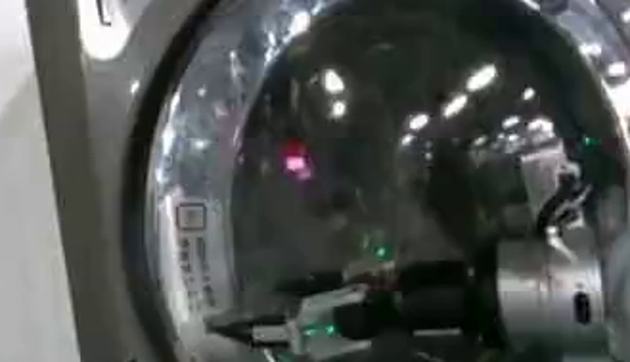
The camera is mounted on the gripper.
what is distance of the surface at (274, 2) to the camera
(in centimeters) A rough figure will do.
Looks like 58 centimeters.

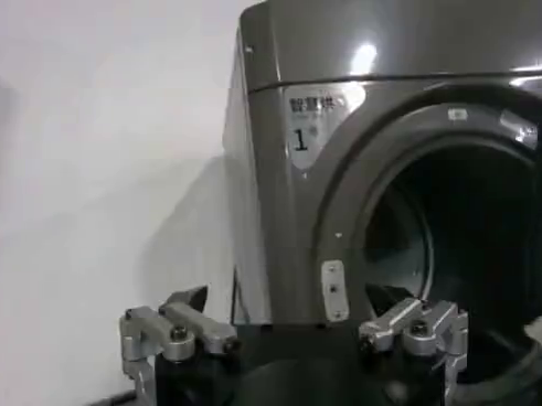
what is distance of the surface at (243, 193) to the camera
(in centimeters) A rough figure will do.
Looks like 66 centimeters.

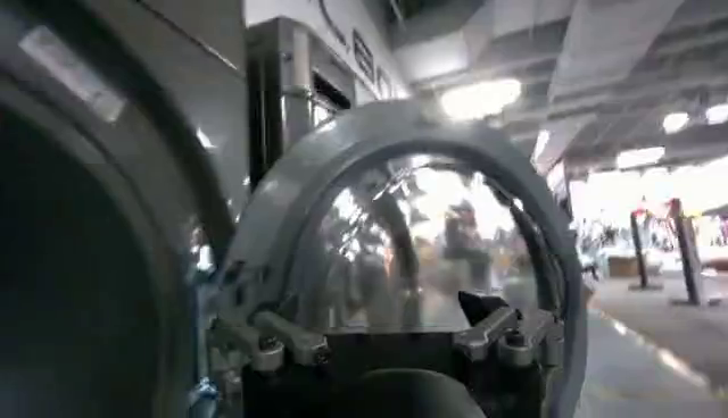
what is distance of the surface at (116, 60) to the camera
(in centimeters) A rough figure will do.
Looks like 32 centimeters.

